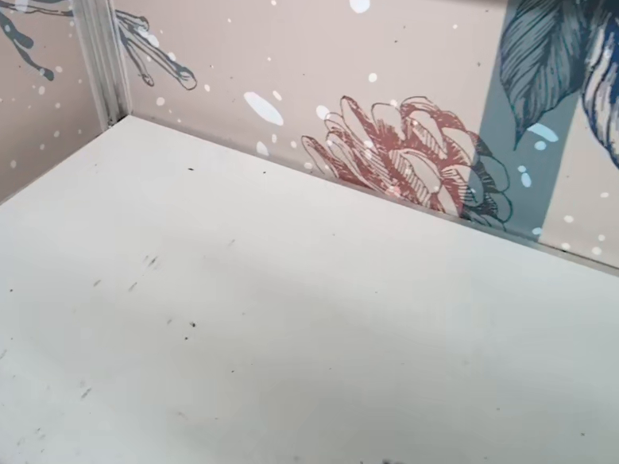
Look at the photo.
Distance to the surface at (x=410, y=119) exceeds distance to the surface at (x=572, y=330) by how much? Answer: 10.8 centimeters
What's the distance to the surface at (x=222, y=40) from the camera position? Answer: 68.9 centimeters
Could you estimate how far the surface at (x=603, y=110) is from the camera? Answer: 53.7 centimeters
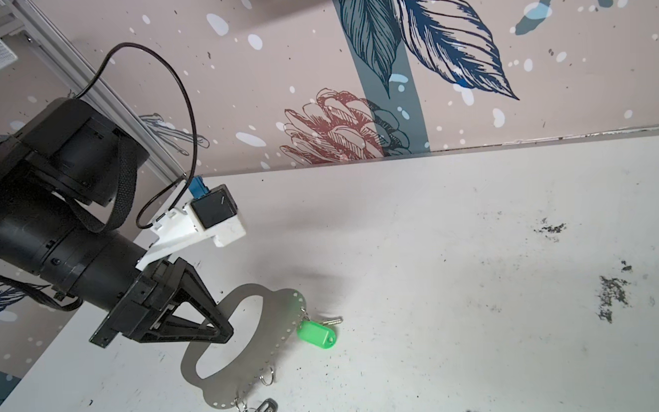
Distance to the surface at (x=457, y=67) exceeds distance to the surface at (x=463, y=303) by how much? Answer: 12.7 centimeters
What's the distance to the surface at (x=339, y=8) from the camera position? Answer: 48.8 centimeters
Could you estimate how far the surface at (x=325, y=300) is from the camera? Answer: 43.0 centimeters
